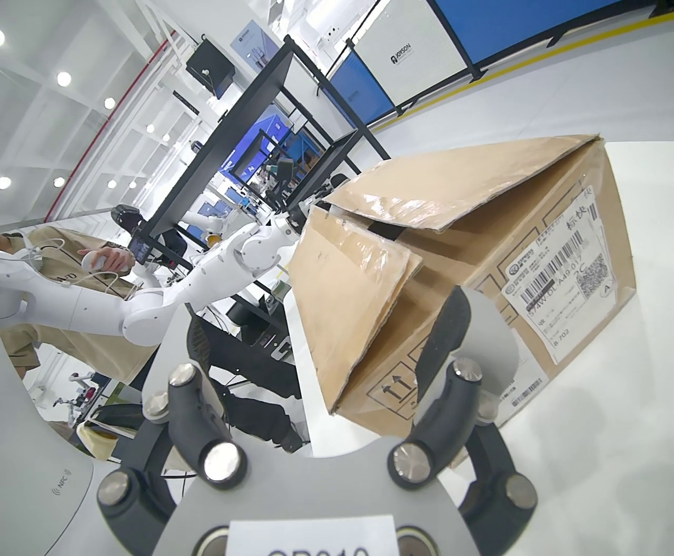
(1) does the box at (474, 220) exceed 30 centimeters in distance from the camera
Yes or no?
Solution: no
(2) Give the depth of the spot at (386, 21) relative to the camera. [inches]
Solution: 92.3 inches
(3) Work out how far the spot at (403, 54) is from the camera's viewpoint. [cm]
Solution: 255.9 centimeters
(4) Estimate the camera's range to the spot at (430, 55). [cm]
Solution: 238.1 centimeters
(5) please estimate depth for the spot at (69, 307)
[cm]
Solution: 48.2 centimeters
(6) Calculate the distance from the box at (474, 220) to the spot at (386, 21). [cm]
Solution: 339.2 centimeters
